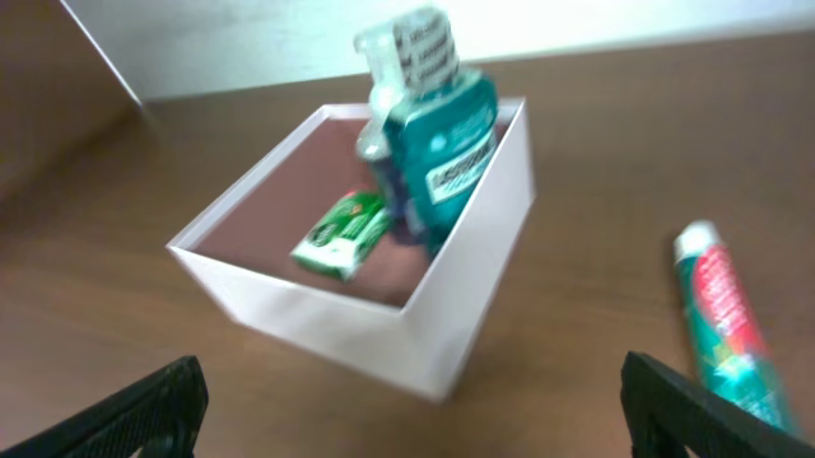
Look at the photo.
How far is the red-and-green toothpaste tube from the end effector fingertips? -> 0.198 m
